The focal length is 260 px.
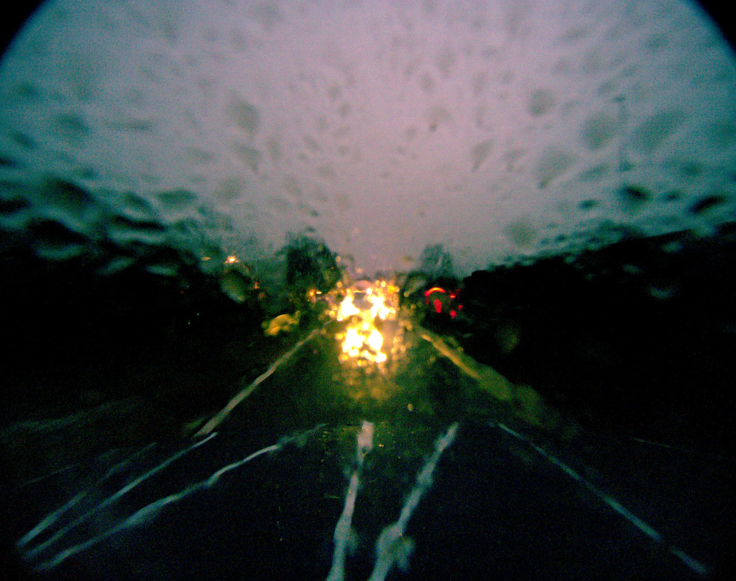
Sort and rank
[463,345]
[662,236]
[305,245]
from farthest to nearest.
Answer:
[305,245], [662,236], [463,345]

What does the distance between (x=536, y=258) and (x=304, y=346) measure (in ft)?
53.9

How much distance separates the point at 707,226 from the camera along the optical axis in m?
7.42

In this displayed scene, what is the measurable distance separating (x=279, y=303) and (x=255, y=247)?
7615mm

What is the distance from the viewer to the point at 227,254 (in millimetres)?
13634

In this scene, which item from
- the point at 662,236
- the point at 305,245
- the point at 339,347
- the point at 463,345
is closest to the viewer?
the point at 463,345

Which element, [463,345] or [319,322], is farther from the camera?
[319,322]

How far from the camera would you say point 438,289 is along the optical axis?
10.7 m

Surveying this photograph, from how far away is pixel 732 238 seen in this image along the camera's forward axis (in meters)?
7.81

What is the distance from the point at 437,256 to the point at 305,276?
1547cm

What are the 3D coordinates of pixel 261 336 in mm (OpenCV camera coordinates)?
(-2722, 1081, 6537)

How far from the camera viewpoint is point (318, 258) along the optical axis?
2215 centimetres

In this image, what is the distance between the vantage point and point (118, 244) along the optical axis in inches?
336

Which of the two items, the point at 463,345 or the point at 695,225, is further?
the point at 695,225

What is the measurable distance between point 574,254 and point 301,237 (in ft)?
65.9

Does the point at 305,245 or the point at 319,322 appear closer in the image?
the point at 319,322

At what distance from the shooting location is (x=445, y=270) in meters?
10.6

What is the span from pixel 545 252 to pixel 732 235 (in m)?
8.09

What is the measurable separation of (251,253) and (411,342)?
14517 mm

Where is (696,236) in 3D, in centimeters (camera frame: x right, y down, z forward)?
(1094, -189, 865)

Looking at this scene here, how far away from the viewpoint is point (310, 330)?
1151cm

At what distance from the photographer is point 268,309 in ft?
34.5

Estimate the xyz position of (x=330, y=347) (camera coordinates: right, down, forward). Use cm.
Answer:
(-115, 162, 770)
